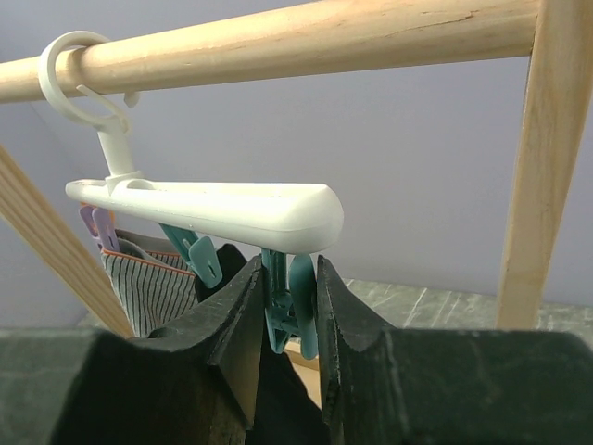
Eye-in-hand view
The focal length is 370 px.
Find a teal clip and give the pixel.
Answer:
[289, 301]
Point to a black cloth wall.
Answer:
No black cloth wall in this image
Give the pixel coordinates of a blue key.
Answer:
Not in this picture
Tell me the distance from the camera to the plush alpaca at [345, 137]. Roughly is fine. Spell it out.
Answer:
Not in view
